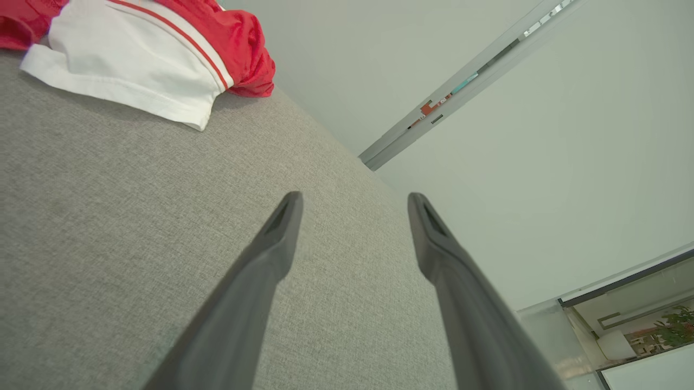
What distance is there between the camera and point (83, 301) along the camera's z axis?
5.17 inches

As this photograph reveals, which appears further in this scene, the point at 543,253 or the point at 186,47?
the point at 543,253

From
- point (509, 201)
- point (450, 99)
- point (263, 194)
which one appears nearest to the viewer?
point (263, 194)

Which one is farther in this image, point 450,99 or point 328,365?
point 450,99

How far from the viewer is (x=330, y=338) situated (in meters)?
0.22

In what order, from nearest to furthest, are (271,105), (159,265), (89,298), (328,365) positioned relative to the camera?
(89,298) < (159,265) < (328,365) < (271,105)

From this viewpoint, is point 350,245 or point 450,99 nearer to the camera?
point 350,245

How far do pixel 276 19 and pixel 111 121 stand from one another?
552 millimetres

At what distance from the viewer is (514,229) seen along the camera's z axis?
907 mm

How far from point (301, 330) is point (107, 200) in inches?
6.40

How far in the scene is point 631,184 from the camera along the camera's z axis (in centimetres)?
76.3

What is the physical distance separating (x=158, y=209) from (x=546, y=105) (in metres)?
0.84

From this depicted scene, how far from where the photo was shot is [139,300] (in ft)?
0.48

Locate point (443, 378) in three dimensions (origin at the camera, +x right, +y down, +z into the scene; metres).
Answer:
(0.110, 0.217, 0.292)

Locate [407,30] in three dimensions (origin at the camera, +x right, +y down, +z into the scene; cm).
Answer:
(14.2, -36.0, 60.4)

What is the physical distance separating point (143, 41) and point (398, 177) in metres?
0.72

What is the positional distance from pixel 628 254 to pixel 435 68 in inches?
39.96

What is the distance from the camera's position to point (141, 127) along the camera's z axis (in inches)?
8.11

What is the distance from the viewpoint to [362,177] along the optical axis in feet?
1.43

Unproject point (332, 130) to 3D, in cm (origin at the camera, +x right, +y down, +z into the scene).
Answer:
(-4.1, -16.3, 76.8)

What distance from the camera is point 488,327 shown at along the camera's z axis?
0.06 meters

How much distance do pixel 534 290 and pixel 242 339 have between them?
1.36 m

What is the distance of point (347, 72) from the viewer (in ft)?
2.21
